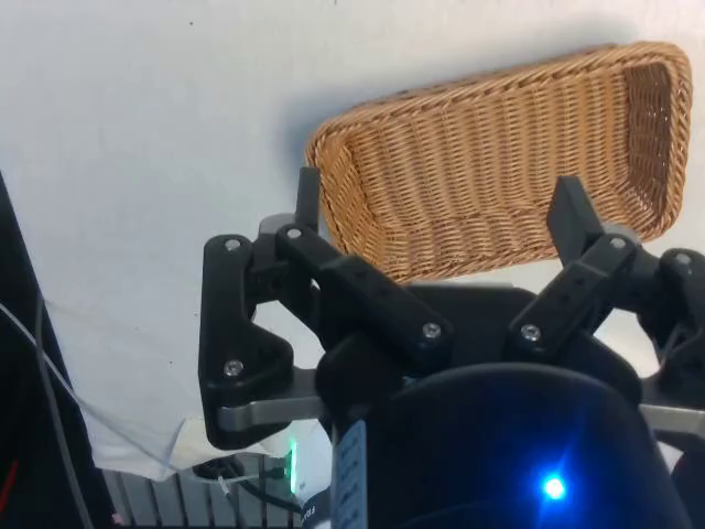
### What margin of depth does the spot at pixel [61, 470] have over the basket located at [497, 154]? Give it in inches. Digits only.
21

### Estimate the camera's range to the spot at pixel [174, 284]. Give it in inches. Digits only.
28

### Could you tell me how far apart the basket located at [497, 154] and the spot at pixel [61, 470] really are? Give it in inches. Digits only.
36

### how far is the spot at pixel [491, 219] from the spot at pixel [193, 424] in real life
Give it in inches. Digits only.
19

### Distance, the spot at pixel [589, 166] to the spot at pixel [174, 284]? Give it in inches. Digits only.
17

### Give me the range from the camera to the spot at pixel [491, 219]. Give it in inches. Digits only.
25

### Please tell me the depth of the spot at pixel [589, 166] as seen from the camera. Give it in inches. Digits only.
24

